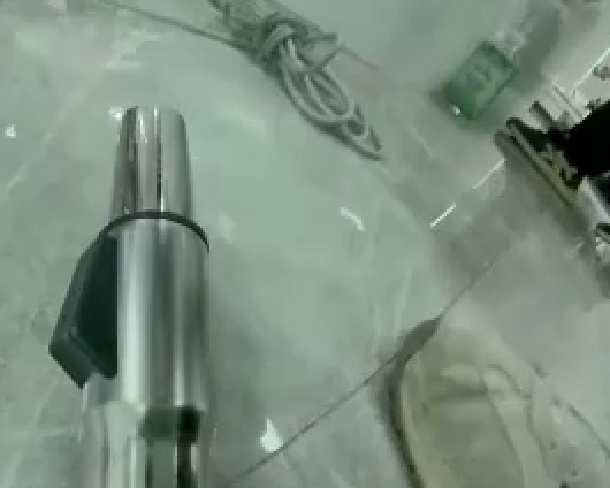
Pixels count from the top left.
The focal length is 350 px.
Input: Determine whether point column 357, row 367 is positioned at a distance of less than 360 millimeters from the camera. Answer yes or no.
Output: Yes
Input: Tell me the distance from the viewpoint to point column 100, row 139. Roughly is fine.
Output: 20 centimeters
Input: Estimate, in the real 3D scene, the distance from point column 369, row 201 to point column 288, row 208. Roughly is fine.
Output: 9 centimeters
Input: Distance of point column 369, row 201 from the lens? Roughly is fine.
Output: 32 centimeters
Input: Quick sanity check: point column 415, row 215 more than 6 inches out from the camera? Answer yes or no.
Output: Yes
